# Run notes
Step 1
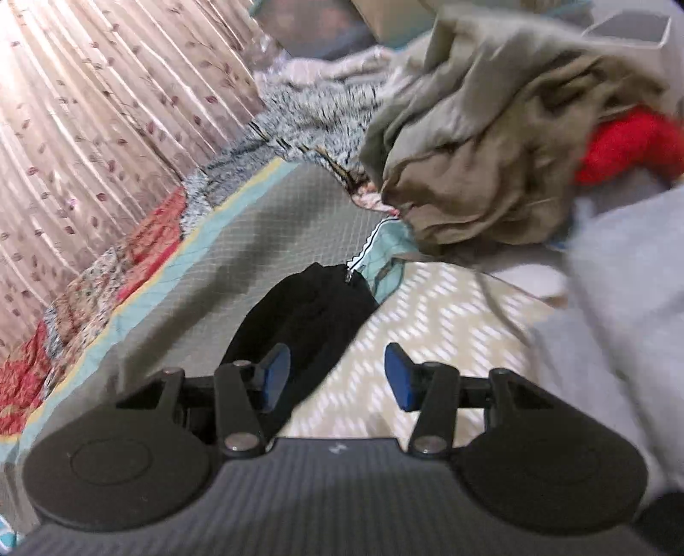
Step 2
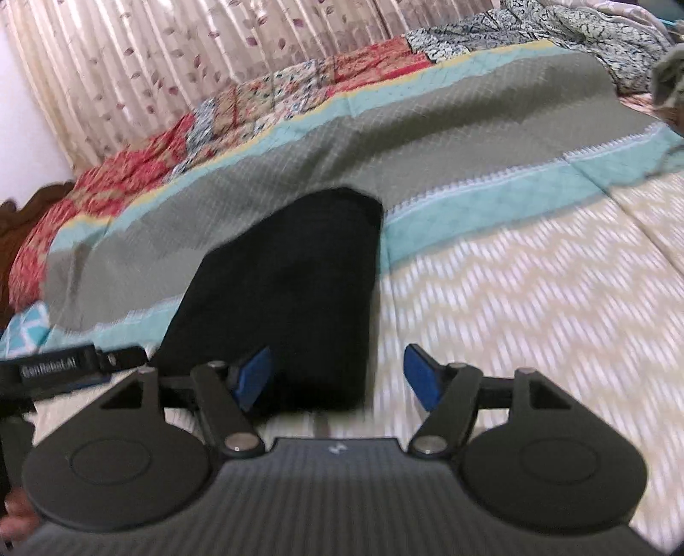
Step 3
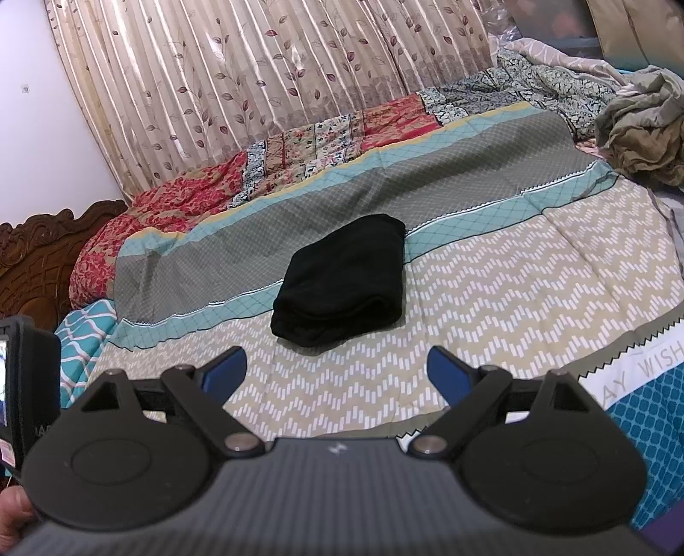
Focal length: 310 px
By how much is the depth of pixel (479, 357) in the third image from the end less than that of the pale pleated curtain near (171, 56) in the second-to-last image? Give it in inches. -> 28.7 in.
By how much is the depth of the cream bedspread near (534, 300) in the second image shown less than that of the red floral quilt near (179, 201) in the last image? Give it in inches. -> 36.4 in.
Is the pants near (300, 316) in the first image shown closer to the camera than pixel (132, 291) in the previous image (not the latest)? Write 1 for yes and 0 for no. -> 1
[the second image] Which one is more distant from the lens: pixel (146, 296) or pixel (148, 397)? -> Pixel (146, 296).
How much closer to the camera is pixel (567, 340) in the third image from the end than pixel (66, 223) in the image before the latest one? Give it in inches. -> 22.6 in.
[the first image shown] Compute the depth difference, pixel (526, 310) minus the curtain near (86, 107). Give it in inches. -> About -24.1 in.
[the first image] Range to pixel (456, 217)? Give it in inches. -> About 8.7 in.
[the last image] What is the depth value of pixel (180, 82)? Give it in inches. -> About 45.0 in.
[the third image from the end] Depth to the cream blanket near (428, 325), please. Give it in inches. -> About 9.4 in.
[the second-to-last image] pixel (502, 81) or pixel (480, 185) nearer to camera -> Pixel (480, 185).
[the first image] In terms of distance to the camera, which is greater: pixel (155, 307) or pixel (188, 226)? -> Pixel (188, 226).
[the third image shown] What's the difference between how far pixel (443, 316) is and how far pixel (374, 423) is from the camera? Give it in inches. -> About 2.6 in.
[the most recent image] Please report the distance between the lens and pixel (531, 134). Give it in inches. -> About 21.8 in.
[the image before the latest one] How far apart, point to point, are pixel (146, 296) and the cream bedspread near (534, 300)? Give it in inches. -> About 23.3 in.
